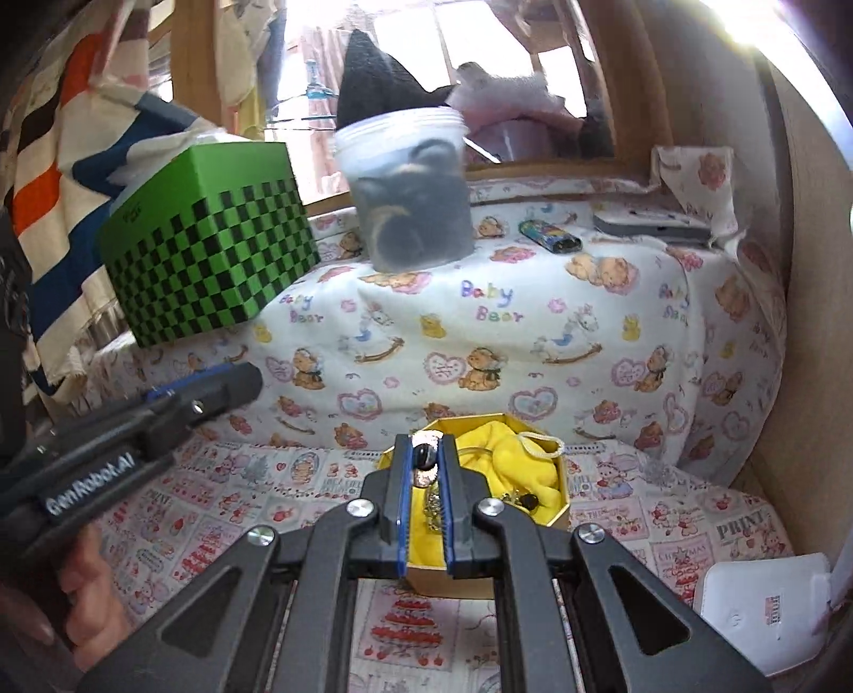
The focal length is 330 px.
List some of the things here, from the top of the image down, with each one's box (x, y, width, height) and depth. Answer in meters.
clear plastic bucket: [334, 107, 140, 166]; 0.173 m
green checkered box: [99, 142, 220, 205]; 0.168 m
yellow octagonal box: [377, 413, 193, 186]; 0.139 m
yellow drawstring pouch: [409, 421, 156, 146]; 0.189 m

